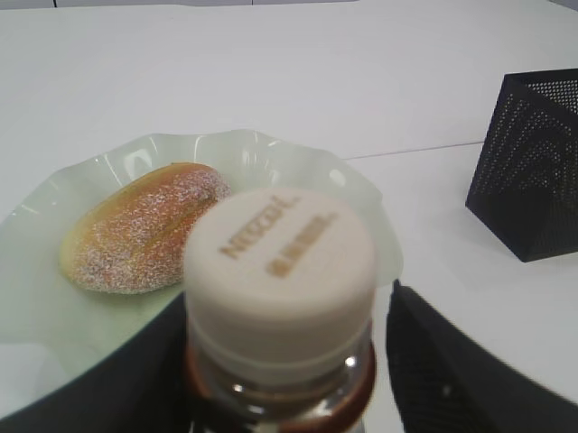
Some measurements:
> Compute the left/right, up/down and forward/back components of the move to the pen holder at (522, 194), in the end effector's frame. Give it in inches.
Right: 6.1 in, then down: 1.2 in, then forward: 7.3 in.
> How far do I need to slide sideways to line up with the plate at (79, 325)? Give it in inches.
Left: 4.4 in.
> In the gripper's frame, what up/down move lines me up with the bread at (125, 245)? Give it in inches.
Down: 1.4 in.
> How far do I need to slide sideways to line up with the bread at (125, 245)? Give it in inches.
Left: 3.6 in.
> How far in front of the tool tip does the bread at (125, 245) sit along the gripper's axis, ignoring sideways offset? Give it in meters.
0.116 m.
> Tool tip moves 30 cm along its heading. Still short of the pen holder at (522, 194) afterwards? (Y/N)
N.
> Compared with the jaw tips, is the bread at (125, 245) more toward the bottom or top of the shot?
Top.
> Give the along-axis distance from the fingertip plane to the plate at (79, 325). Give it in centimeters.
9.3 cm.
